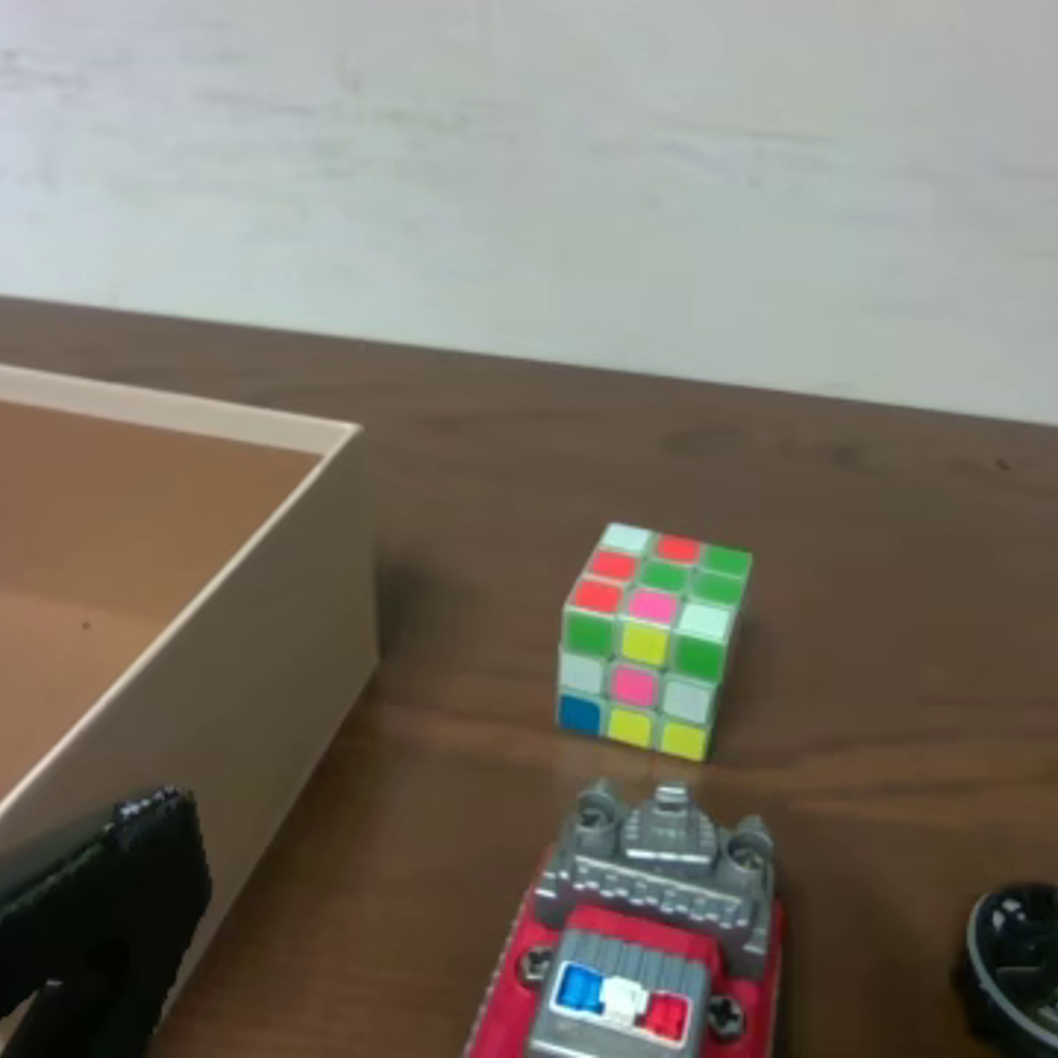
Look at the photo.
Image-space vertical direction needed to move the toy onto the colour cube @ x=650, y=615: up or down?
a: down b: up
Answer: b
For grasp planning: is the width of the colour cube @ x=650, y=615 more than 3 in?
a: No b: Yes
Answer: a
The colour cube @ x=650, y=615 is fixed. To meet it, should the toy go farther from the camera or closer to the camera? Choose one of those two.
a: farther b: closer
Answer: a
